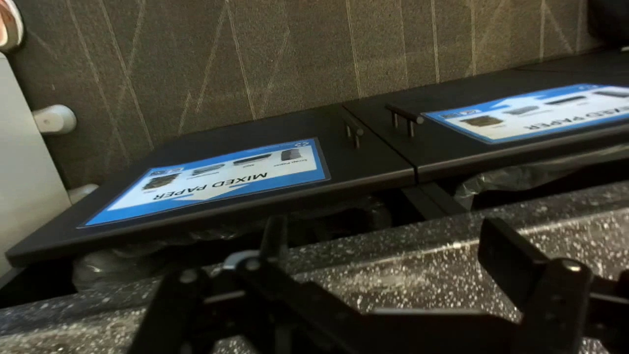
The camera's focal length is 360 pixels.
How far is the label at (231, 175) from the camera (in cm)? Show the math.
Actual size ≈ 28.8 cm
Edge pixels: (117, 198), (322, 157)
Size in the image = √((322 - 117)² + (198 - 157)²) = 209 px
Depth = focal length · actual size / size in the image = 360 · 28.8 / 209 = 49.6 cm
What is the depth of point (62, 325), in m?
0.21
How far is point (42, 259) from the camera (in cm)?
39.1
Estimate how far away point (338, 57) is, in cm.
95.9
